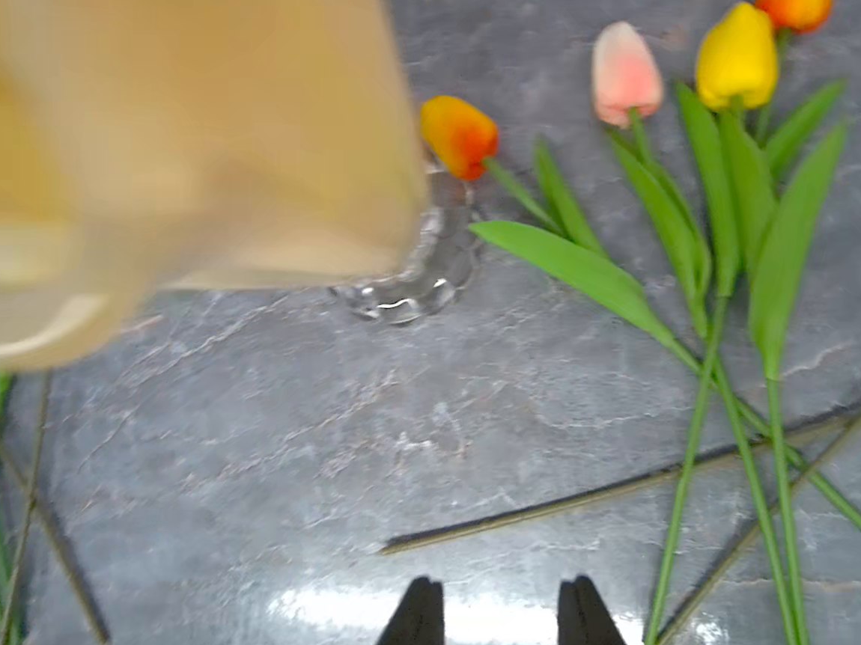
<question>the pink tulip at column 628, row 71, width
Use cm. No need to be exact.</question>
<answer>3 centimeters</answer>
<question>what length is the orange-red tulip at column 460, row 138
Use cm. No need to be exact.</question>
<answer>4 centimeters</answer>
<question>would the orange-red tulip at column 460, row 138 be more than 1 centimeter across</question>
<answer>yes</answer>
<question>Measure the yellow tulip at column 737, row 56 to the orange-red tulip at column 460, row 138, straight line. Use cm. No need to be exact.</question>
<answer>14 centimeters</answer>
<question>please estimate depth for the orange-red tulip at column 460, row 138
Use cm. No need to be exact.</question>
<answer>25 centimeters</answer>
